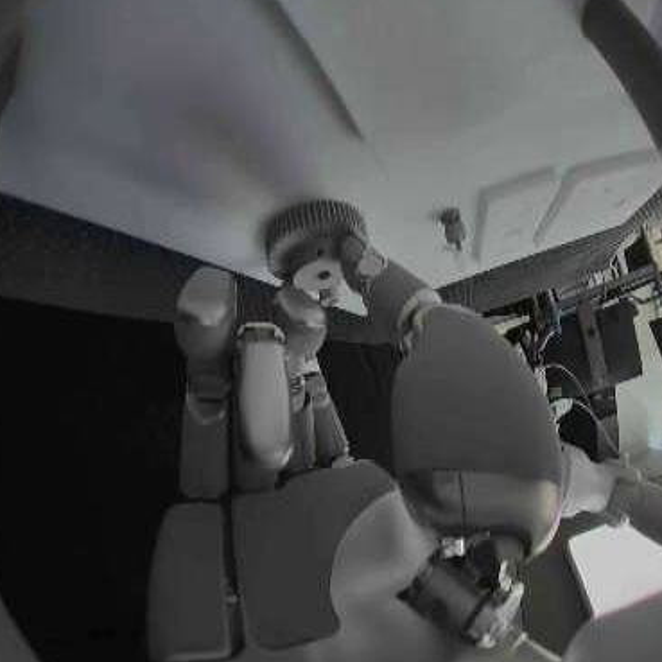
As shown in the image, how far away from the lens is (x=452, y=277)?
0.841ft

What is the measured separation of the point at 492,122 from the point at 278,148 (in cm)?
8.7

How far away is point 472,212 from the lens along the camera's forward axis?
13.5 centimetres

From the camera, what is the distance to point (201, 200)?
94 millimetres

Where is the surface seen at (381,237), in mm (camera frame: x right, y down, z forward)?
(33, -50, 155)

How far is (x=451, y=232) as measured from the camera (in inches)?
5.22

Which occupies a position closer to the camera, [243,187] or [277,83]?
[277,83]

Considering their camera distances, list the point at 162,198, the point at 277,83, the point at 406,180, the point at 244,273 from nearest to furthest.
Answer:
the point at 277,83 → the point at 162,198 → the point at 406,180 → the point at 244,273

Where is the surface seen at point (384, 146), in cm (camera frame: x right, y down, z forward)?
(1.8, -5.1, 7.2)

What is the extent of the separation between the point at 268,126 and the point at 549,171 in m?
0.153

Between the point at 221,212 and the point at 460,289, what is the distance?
33.2 cm

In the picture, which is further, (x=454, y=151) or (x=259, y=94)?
(x=454, y=151)

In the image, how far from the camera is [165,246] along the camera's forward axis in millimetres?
121

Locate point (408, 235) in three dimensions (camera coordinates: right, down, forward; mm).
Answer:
(53, -53, 157)

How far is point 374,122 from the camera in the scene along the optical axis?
0.204 ft

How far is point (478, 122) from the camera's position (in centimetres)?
6.2

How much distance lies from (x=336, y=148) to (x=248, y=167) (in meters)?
0.035

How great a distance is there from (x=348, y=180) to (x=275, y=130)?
0.135ft

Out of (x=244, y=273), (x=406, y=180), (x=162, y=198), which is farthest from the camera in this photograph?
(x=244, y=273)

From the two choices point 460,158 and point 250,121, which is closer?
point 250,121

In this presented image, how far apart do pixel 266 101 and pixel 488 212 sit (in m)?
0.133

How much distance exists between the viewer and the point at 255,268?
0.161 meters

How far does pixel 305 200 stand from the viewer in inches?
4.35
